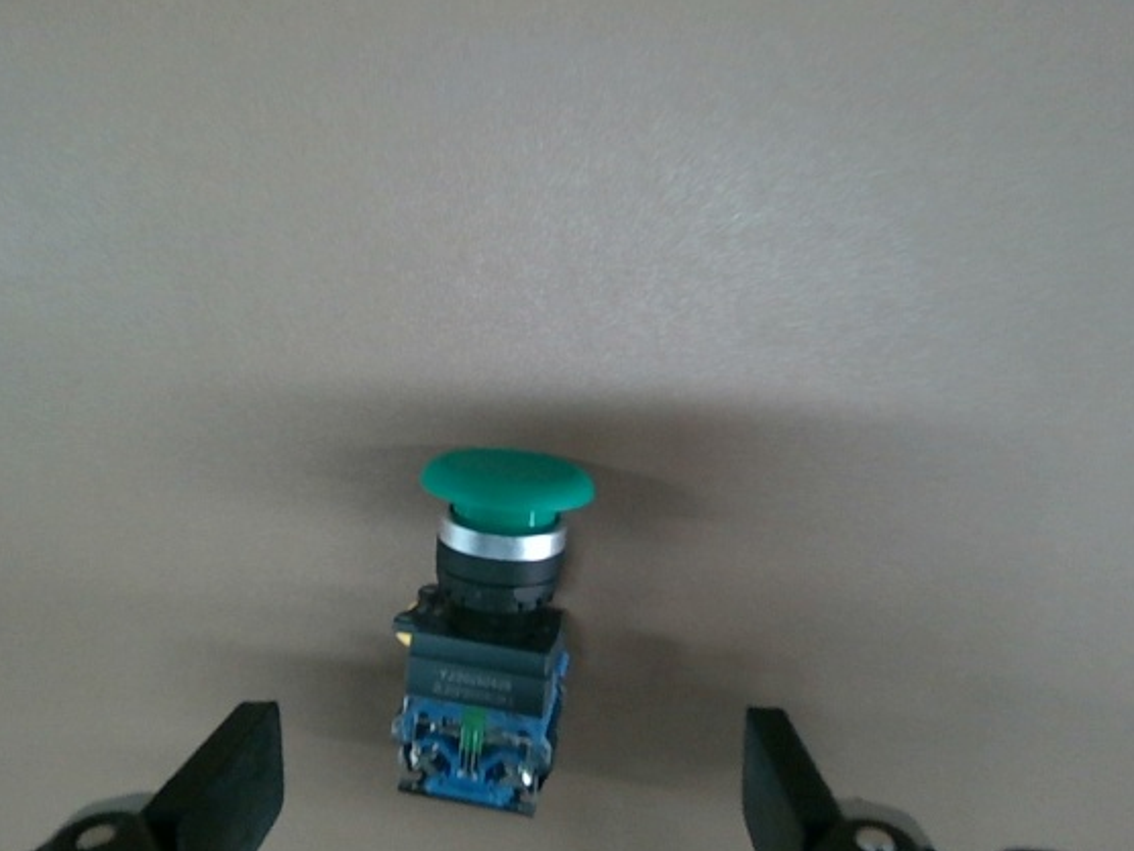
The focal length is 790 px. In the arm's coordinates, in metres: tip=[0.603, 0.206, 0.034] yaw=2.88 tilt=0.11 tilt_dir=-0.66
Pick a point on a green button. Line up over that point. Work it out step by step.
Green button: at (490, 611)
Spot straight below the gripper: (529, 702)
Error right in the image ≈ -0.009 m
Error up in the image ≈ 0.018 m
Image right, in the arm's axes = (cos(yaw), sin(yaw)) = (cos(2.88), sin(2.88)) = (-0.966, 0.259)
Image up, in the arm's axes = (-sin(yaw), cos(yaw)) = (-0.259, -0.966)
Move = error right × image right + error up × image up = -0.009 × (-0.966, 0.259) + 0.018 × (-0.259, -0.966) = (0.004, -0.020) m
Target = tip + move = (0.603, 0.206) + (0.004, -0.020) = (0.607, 0.186) m
Length of the move = √(0.004² + (-0.020)²) = 0.02040 m
Lined up already (within 0.02 m)? 0.02040 ≥ 0.02, so no
